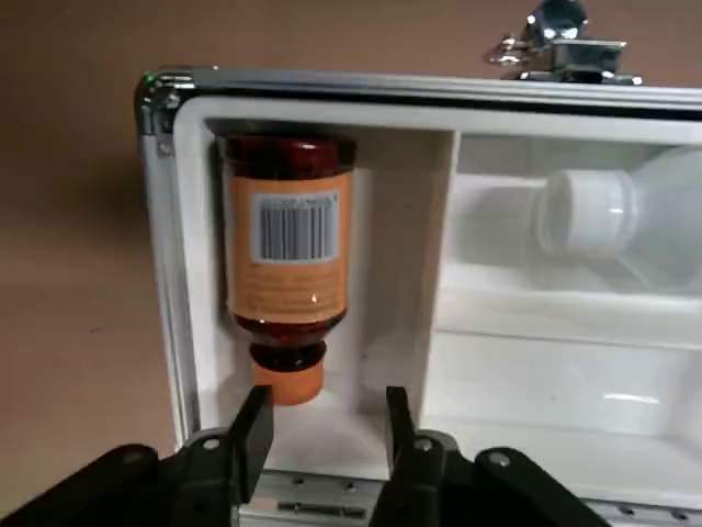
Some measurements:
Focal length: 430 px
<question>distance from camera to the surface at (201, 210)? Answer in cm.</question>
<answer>approximately 13.5 centimetres</answer>
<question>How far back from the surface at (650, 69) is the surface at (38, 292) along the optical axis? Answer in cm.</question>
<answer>approximately 7.0 centimetres</answer>
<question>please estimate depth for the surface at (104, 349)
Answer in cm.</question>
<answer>approximately 29.7 centimetres</answer>
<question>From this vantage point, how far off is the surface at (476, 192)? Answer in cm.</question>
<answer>approximately 16.0 centimetres</answer>
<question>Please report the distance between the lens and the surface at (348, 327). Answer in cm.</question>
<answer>approximately 18.4 centimetres</answer>
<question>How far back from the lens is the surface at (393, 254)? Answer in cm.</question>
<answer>approximately 17.1 centimetres</answer>
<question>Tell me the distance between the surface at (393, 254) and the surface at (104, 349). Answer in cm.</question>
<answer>approximately 23.7 centimetres</answer>
